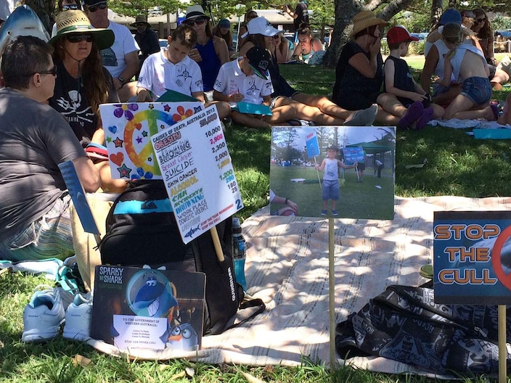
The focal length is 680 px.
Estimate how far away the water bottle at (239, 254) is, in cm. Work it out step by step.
Edges: (238, 218), (239, 285)
Real size across the line of sight ≈ 34.0 cm
Apparent size = √((239 - 238)² + (285 - 218)²) = 67 px
Distance from the camera = focal length · real size / apparent size = 680 · 34.0 / 67 = 345.1 cm
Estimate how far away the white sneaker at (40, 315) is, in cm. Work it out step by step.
Edges: (43, 289), (43, 340)
Real size across the line of sight ≈ 22.9 cm
Apparent size = 340 - 289 = 51 px
Distance from the camera = focal length · real size / apparent size = 680 · 22.9 / 51 = 305.3 cm
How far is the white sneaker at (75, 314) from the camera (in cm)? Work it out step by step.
Edges: (79, 293), (75, 340)
Real size across the line of sight ≈ 20.7 cm
Apparent size = √((79 - 75)² + (340 - 293)²) = 47 px
Distance from the camera = focal length · real size / apparent size = 680 · 20.7 / 47 = 299.5 cm
